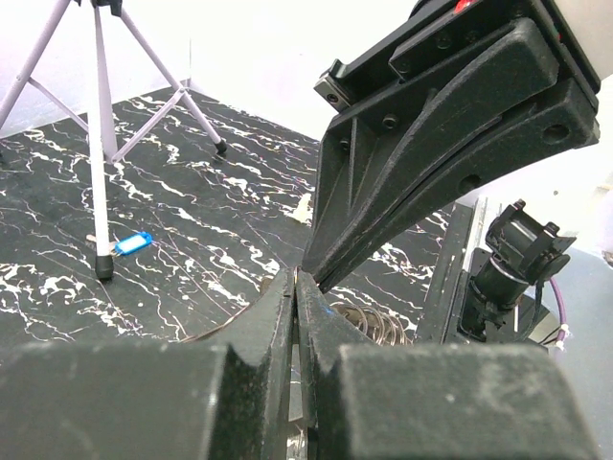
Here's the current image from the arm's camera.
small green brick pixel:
Can't see any small green brick
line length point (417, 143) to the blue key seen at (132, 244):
43.2 centimetres
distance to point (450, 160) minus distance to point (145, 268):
-31.7 centimetres
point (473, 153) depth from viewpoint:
13.6 centimetres
